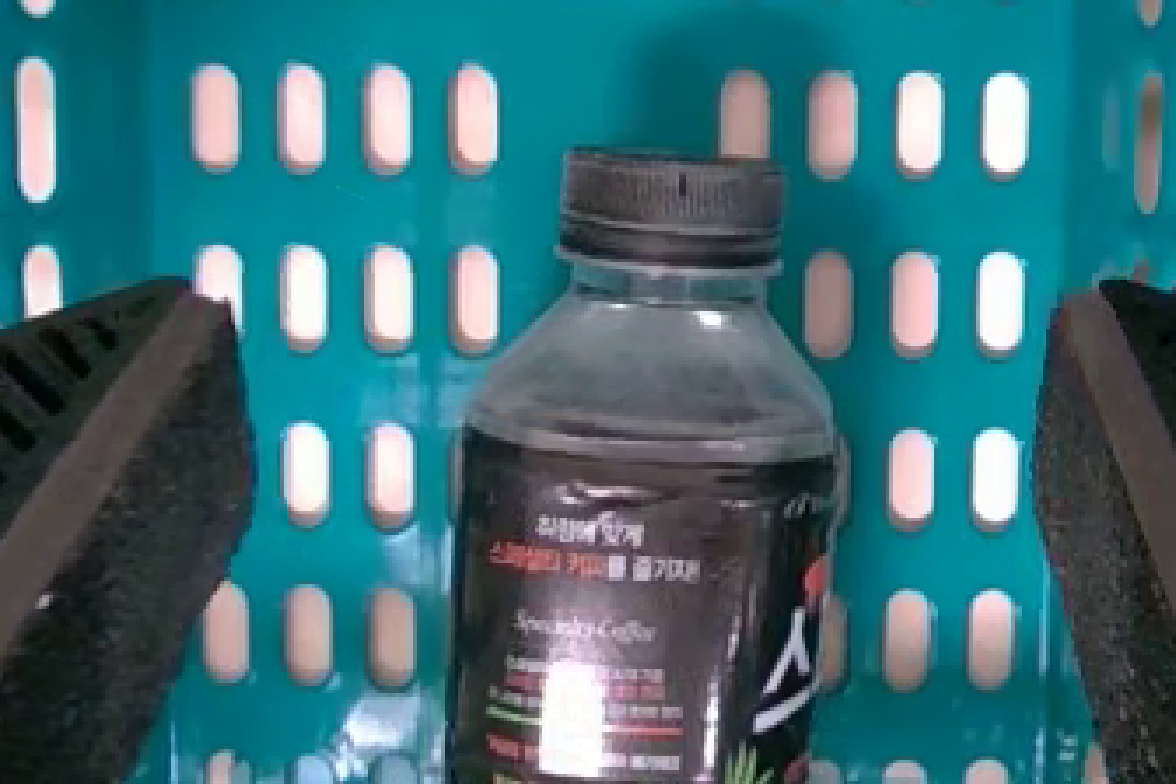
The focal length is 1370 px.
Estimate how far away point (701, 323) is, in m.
0.231
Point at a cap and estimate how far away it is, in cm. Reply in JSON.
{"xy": [638, 208], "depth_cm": 22.8}
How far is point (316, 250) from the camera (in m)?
0.285
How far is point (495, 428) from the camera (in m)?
0.224
